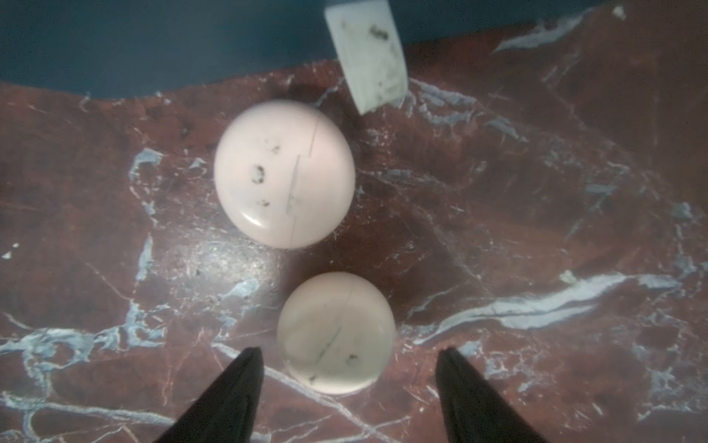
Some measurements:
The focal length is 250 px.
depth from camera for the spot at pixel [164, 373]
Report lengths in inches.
4.8 inches.
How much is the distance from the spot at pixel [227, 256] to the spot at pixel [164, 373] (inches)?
2.7 inches.
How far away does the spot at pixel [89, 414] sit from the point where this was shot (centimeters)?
12.7 centimeters.
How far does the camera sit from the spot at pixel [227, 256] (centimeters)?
10.9 centimeters.
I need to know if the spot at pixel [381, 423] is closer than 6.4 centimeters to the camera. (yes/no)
No.
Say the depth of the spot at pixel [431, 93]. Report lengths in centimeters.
9.7 centimeters.
